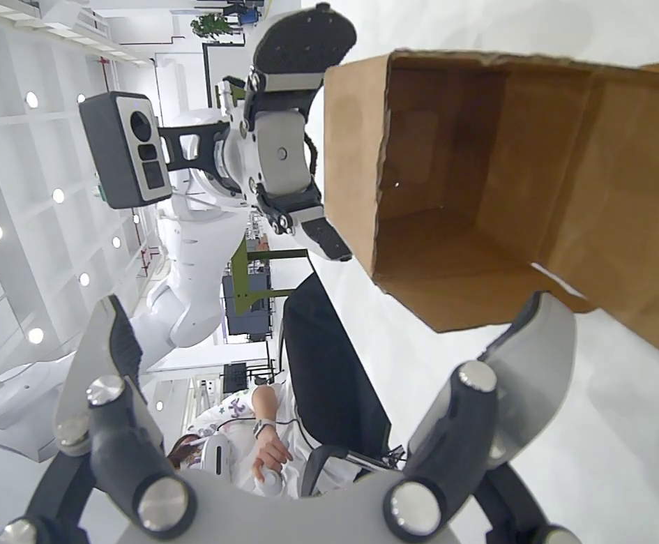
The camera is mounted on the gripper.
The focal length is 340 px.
(1) Judging by depth only, is pixel (61,195) nearer to the viewer than pixel (614,245)?
Solution: no
(2) Pixel (95,71) or pixel (355,384), which one's closer?
Solution: In the depth comparison of pixel (355,384) and pixel (95,71), the closer one is pixel (355,384).
(3) Where along the depth axis is pixel (219,388), counting from the camera?
Solution: From the lens, pixel (219,388) is about 508.3 centimeters away.
(4) Estimate the distance between the camera and pixel (514,358).
Solution: Measured from the camera, pixel (514,358) is 7.9 centimeters away.
(5) Pixel (80,542) is how far from the camera?
Solution: The z-distance from the camera to pixel (80,542) is 5.9 centimeters.
